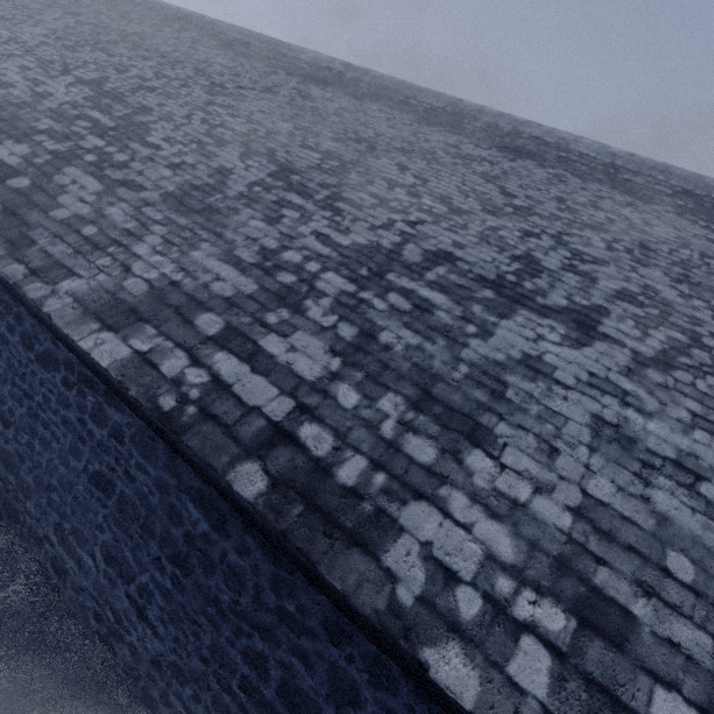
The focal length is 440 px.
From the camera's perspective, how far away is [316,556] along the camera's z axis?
3.41 m

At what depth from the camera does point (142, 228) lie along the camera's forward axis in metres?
6.07

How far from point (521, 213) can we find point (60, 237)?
262 inches

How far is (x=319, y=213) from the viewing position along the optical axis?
6536 millimetres

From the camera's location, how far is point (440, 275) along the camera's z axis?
5.63 metres

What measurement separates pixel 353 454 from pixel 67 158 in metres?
7.04

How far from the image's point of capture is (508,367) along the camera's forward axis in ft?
15.1

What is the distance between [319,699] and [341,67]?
40.4ft

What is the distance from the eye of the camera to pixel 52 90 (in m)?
8.90

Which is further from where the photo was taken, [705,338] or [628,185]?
[628,185]

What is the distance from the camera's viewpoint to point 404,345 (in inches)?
188

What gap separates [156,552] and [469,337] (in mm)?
3874

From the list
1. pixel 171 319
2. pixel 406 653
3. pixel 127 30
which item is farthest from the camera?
pixel 127 30

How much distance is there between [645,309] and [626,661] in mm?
3954

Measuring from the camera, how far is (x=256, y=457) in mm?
3915

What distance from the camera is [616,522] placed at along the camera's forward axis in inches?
142

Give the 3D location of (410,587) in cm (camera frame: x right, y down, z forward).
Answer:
(40, 169, 329)

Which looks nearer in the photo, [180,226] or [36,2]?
[180,226]

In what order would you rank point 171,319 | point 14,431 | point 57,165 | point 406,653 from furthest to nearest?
point 57,165, point 14,431, point 171,319, point 406,653

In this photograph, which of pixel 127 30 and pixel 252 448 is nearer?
pixel 252 448

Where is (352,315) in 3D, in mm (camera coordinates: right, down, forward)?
(-48, -499, 5059)

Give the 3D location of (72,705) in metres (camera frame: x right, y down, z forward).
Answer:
(-2.57, 3.15, 4.24)

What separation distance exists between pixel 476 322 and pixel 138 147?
665 centimetres
